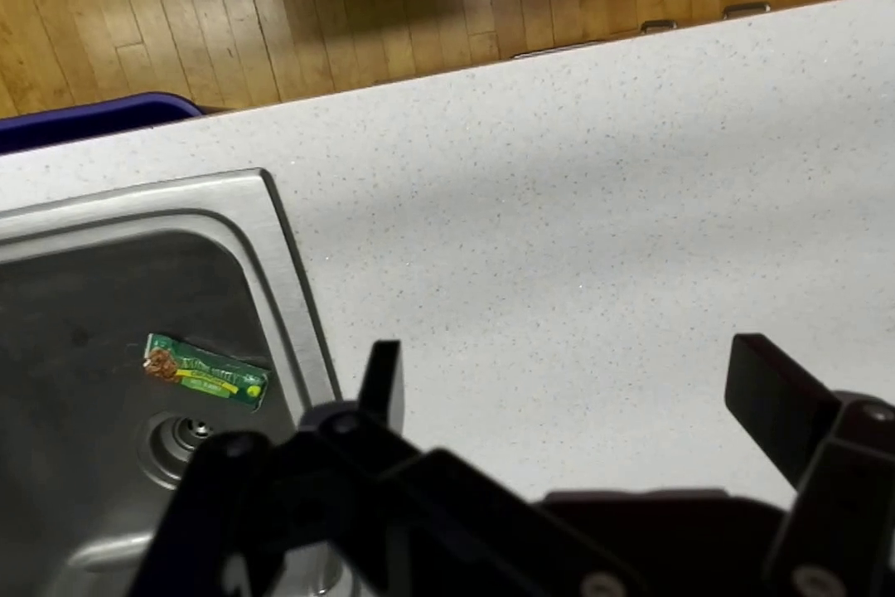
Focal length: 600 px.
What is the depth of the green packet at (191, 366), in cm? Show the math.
True size ≈ 13.3 cm
Endpoints: (145, 351), (265, 391)
Size in pixels = √((265 - 145)² + (391 - 351)²) = 126 px
Depth = focal length · true size / size in pixels = 600 · 13.3 / 126 = 63.3 cm
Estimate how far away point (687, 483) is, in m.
0.615
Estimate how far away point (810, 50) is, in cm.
46.4
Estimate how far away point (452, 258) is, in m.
0.507
